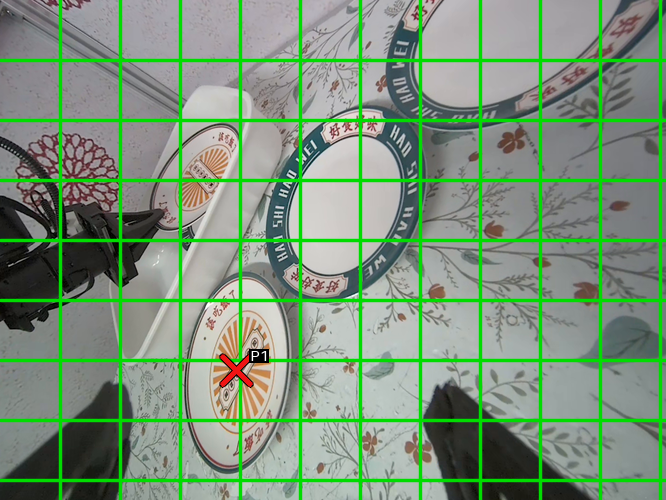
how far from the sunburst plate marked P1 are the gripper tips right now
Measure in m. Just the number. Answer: 0.266
